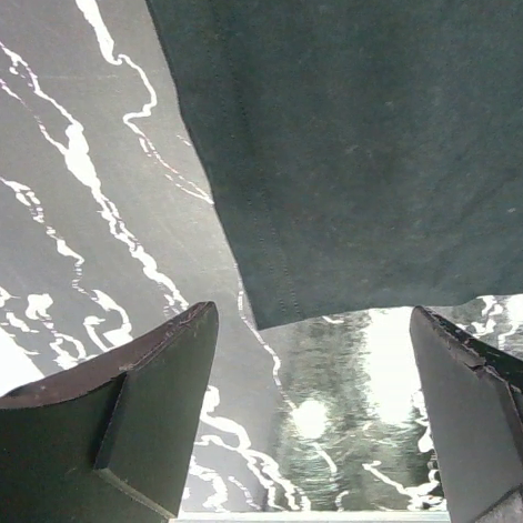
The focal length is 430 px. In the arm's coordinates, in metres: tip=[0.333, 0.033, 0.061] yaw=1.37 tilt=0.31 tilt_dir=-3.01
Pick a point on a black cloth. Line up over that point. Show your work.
Black cloth: pixel (474, 137)
Where the gripper would land: (327, 242)
Gap right in the image ~ 0.053 m
Gap up in the image ~ 0.051 m
Image right, in the arm's axes = (cos(yaw), sin(yaw)) = (cos(1.37), sin(1.37)) = (0.199, 0.980)
Image up, in the arm's axes = (-sin(yaw), cos(yaw)) = (-0.980, 0.199)
Move = gap right * image right + gap up * image up = 0.053 * (0.199, 0.980) + 0.051 * (-0.980, 0.199) = (-0.039, 0.062) m
Target = tip + move = (0.333, 0.033) + (-0.039, 0.062) = (0.294, 0.095) m
Length of the move = sqrt((-0.039)**2 + 0.062**2) = 0.073 m
Lined up before moving (within 0.02 m)? 0.073 >= 0.02, so no
